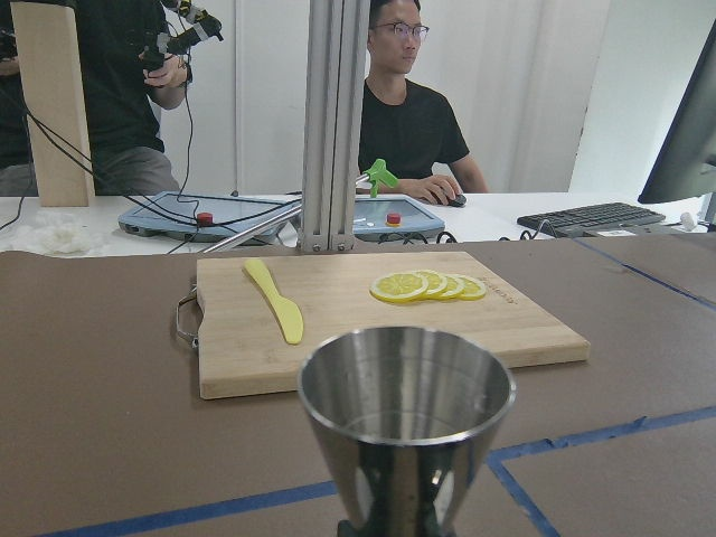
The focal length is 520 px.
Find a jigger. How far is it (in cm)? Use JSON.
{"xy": [406, 403], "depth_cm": 16.8}
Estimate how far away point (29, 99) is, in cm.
102.1
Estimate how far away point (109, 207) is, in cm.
111.6
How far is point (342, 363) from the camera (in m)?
0.16
